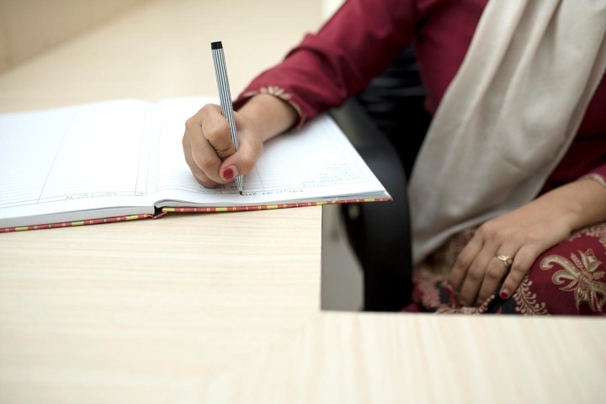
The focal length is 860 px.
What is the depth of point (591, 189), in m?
0.860
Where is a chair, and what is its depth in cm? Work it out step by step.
Pixel: (390, 162)
Opposite edges: (380, 310), (406, 50)
Size in the image = √((406 - 380)² + (310 - 50)²) = 261 px
True size ≈ 28.2 cm
Depth = focal length × true size / size in the image = 860 × 28.2 / 261 = 92.9 cm
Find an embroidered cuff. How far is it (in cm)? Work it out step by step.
Pixel: (279, 95)
Opposite edges: (244, 93), (306, 117)
Size in the image = √((306 - 244)² + (117 - 93)²) = 66 px
True size ≈ 7.1 cm
Depth = focal length × true size / size in the image = 860 × 7.1 / 66 = 92.5 cm
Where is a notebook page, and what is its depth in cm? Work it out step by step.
Pixel: (275, 167)
Opposite edges: (159, 162), (373, 174)
Size in the image = √((373 - 159)² + (174 - 162)²) = 214 px
True size ≈ 20.1 cm
Depth = focal length × true size / size in the image = 860 × 20.1 / 214 = 80.8 cm
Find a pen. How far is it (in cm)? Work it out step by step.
Pixel: (225, 97)
Opposite edges: (215, 43), (241, 194)
Size in the image = √((241 - 215)² + (194 - 43)²) = 153 px
True size ≈ 13.1 cm
Depth = focal length × true size / size in the image = 860 × 13.1 / 153 = 73.6 cm
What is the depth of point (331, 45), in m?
0.988
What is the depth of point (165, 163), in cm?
81.7
